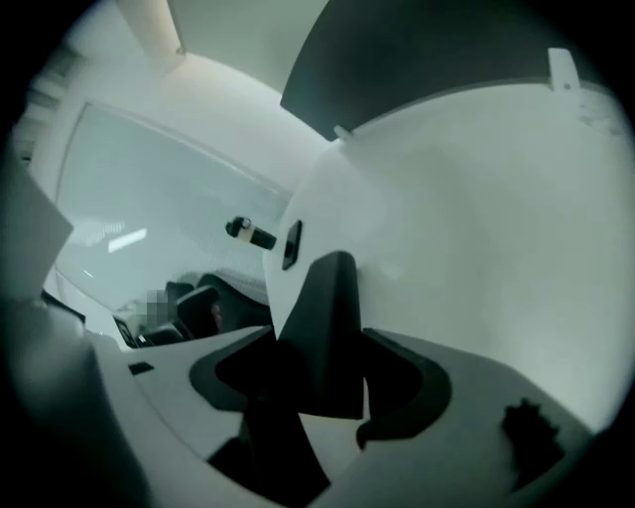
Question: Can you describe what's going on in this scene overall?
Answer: A fisheye camera looks past a dark gripper at a large pale surface in a bright, mostly white room. A phone-like dark object and a dark bottle-like item with a light band lie near one edge of the surface. Beyond it are a big glassy panel and some dark shapes, with a small patch of the picture pixelated.

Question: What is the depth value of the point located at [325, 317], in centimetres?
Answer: approximately 10.4 centimeters

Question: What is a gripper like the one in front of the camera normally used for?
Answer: Grasping and holding objects

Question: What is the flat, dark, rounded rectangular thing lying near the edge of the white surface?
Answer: It looks like a smartphone

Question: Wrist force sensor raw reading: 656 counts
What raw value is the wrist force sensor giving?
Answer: 656 counts

